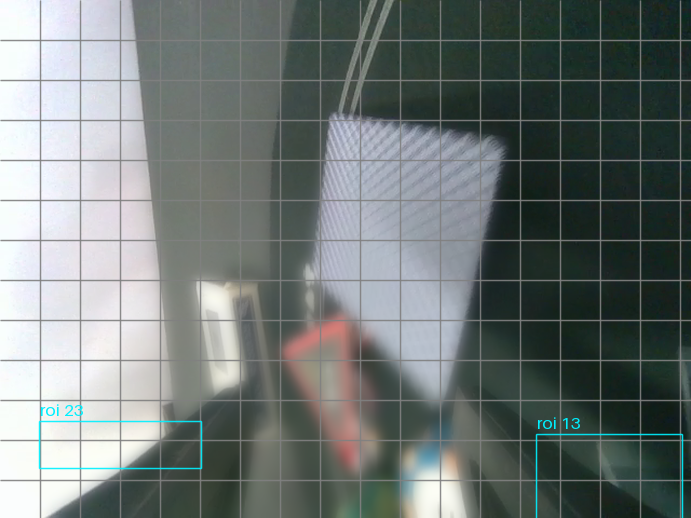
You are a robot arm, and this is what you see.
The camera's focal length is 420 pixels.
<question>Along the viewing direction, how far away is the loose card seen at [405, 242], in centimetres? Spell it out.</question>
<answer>thirteen centimetres</answer>
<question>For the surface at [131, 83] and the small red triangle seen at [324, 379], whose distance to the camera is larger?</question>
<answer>the surface at [131, 83]</answer>
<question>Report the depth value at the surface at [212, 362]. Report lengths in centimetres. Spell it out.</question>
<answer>twenty-eight centimetres</answer>
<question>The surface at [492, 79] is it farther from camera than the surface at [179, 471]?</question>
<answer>yes</answer>
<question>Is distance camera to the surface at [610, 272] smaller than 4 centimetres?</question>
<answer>no</answer>
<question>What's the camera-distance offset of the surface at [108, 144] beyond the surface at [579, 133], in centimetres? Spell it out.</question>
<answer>forty centimetres</answer>
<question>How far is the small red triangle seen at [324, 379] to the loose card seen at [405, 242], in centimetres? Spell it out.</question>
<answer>seven centimetres</answer>
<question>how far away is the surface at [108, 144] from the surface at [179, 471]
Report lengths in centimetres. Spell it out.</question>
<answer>fifty-two centimetres</answer>
